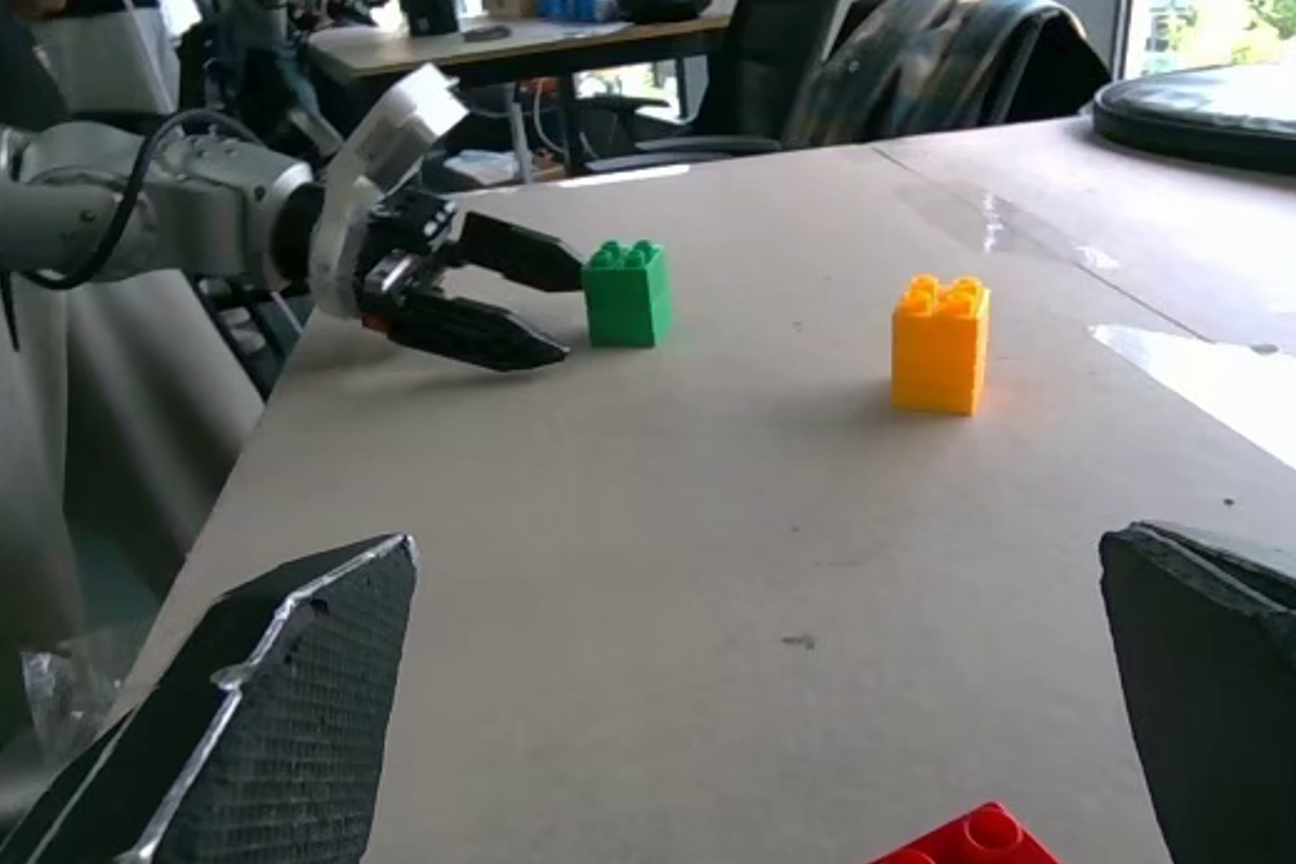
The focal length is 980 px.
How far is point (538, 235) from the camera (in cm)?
47.5
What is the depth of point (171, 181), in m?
0.43
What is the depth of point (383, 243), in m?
0.43
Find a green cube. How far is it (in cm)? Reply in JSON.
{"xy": [628, 278], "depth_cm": 43.4}
